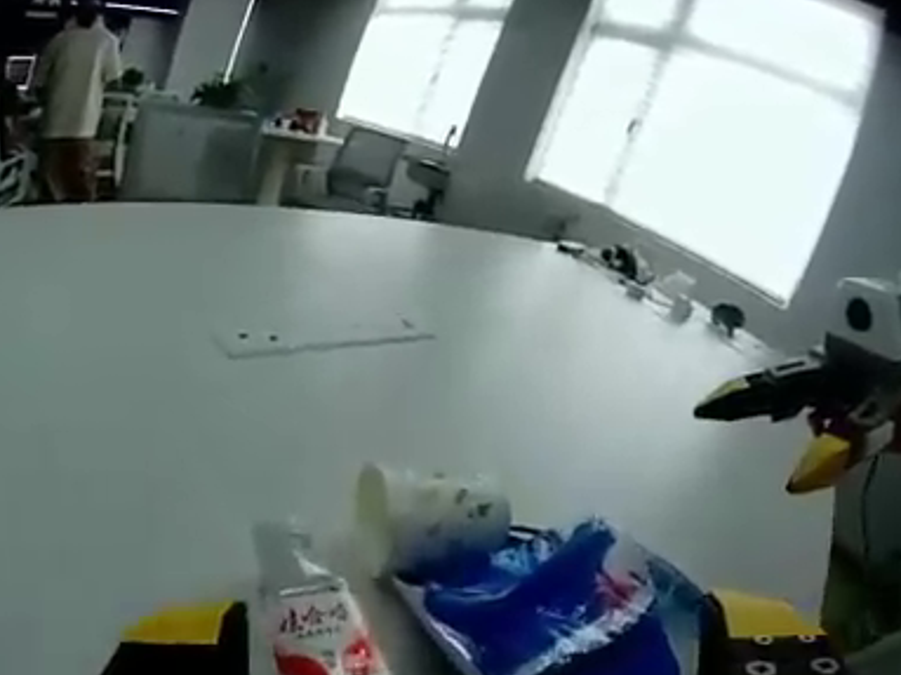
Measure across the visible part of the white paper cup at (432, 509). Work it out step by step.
Physical size ≈ 4.8 cm
Edges: (432, 476), (432, 560)
Apparent size = 560 - 476 = 84 px
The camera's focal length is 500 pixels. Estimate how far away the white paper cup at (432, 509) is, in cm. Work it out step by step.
Depth = focal length × physical size / apparent size = 500 × 4.8 / 84 = 28.6 cm
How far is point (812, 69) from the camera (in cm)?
166.4
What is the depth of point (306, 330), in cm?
54.0
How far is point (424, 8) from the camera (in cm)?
326.8
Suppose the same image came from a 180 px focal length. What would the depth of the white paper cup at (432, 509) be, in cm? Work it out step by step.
Depth = focal length × physical size / apparent size = 180 × 4.8 / 84 = 10.3 cm
